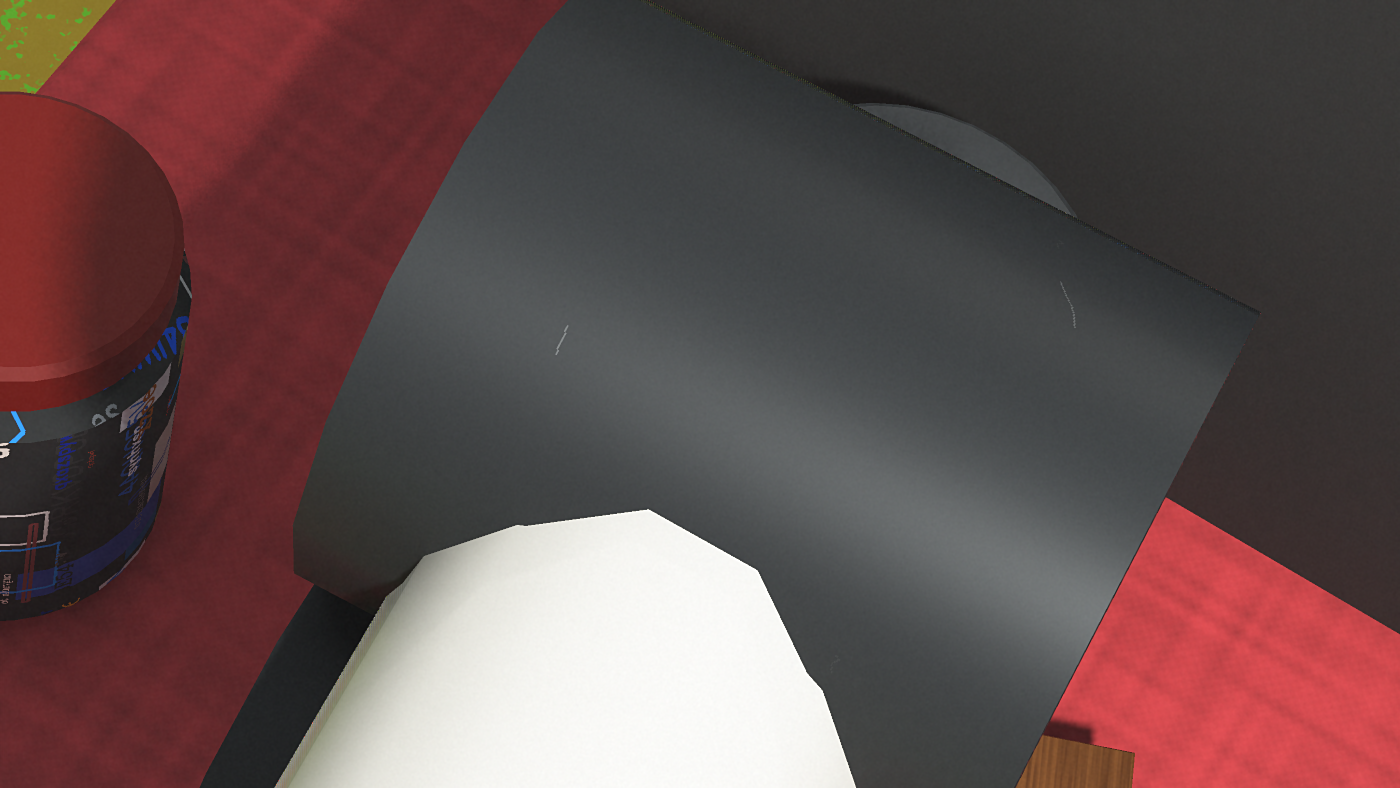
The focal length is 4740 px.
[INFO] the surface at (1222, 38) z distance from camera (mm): 909
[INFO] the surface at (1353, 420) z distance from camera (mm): 975
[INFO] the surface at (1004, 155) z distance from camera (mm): 921
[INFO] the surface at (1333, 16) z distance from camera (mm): 888
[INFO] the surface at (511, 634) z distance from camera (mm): 633
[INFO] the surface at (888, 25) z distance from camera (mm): 959
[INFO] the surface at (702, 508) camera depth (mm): 634
